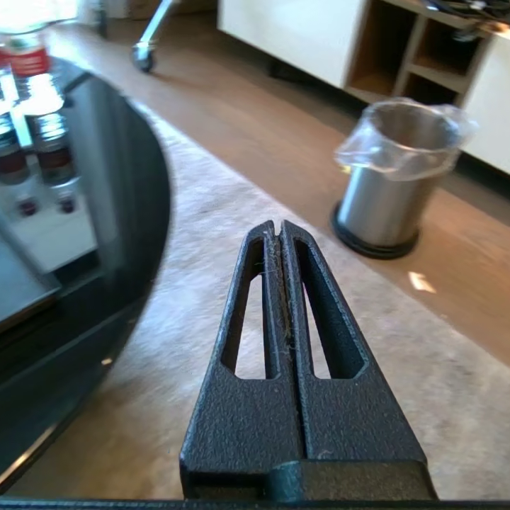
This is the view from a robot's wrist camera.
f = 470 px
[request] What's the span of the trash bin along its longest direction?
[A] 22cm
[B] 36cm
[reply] B
